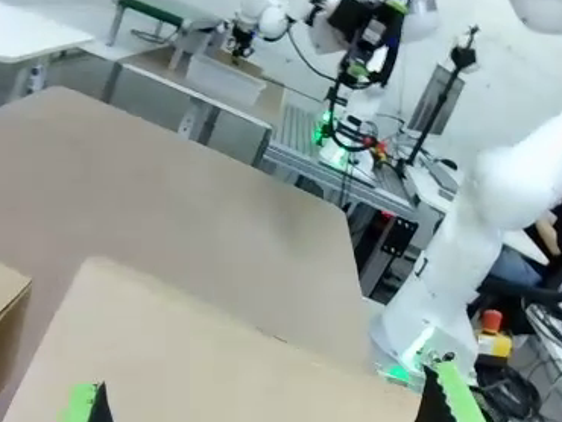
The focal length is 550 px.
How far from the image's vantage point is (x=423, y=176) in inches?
89.71

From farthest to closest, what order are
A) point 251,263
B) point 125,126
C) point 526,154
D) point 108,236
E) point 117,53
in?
point 117,53, point 125,126, point 526,154, point 251,263, point 108,236

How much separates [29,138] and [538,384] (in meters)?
0.993

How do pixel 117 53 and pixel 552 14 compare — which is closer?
pixel 552 14

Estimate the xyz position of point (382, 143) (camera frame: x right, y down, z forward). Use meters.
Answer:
(0.431, -0.289, 2.311)

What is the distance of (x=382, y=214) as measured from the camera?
2.167 metres

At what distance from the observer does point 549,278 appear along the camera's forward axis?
7.451 ft

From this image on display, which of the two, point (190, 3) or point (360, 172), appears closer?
point (360, 172)

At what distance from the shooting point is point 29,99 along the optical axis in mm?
819

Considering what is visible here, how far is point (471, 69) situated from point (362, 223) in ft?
2.678

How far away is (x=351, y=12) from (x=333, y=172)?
1.150 meters

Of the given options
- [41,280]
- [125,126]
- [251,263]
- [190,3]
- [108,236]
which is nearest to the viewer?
[41,280]

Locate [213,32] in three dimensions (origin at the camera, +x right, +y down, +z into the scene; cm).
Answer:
(-24.5, -67.1, 198.3)

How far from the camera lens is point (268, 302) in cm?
60.3

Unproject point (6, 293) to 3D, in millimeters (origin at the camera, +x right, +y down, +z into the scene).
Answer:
(-158, 47, 289)

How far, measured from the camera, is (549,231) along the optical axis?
2307mm

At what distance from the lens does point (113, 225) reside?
1.972 feet

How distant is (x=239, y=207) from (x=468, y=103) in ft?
10.060

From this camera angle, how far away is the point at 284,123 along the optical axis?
217.1 cm

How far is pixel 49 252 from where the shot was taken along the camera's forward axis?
0.500m

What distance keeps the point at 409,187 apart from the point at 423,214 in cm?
19.6

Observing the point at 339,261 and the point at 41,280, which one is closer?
the point at 41,280

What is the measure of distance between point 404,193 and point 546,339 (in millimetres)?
1050
